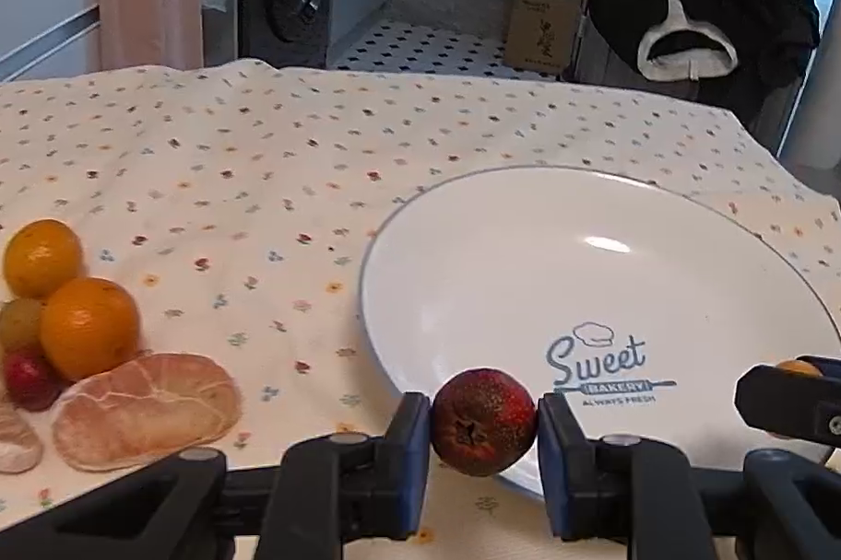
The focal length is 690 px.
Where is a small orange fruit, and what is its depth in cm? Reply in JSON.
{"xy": [91, 320], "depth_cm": 22.2}
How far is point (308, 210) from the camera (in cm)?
35.1
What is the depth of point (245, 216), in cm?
32.9
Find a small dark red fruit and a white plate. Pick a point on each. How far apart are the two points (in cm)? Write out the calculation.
Small dark red fruit: at (481, 411), depth: about 14.3 cm
White plate: at (610, 290), depth: about 32.5 cm
Offset in the image plane: about 6.1 cm
Depth offset = 32.5 - 14.3 = 18.2 cm
Total distance = sqrt(offset in the image plane^2 + depth offset^2) = sqrt(6.1^2 + 18.2^2) = 19.2 cm
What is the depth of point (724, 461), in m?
0.249
